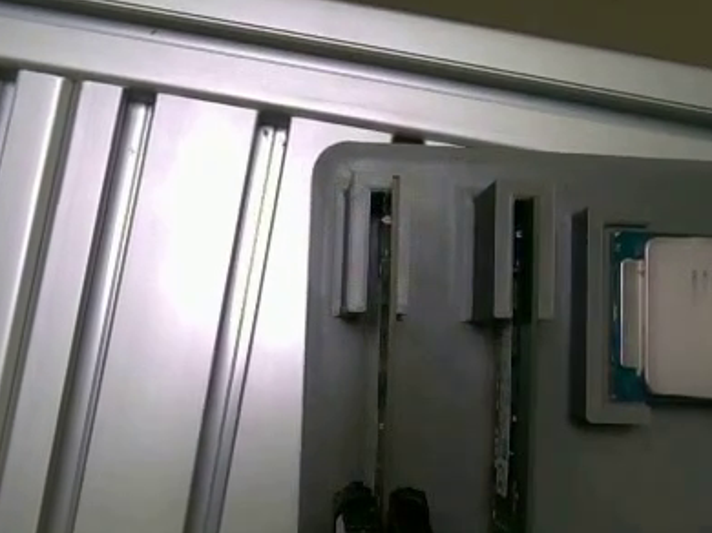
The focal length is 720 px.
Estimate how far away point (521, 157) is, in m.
0.21
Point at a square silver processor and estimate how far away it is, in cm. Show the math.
Pixel: (711, 305)
Edge pixels: (710, 238), (710, 398)
Apparent size = 398 - 238 = 160 px
True size ≈ 4.4 cm
Depth = focal length × true size / apparent size = 720 × 4.4 / 160 = 19.8 cm
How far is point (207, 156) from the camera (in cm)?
21.4
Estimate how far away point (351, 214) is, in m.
0.20
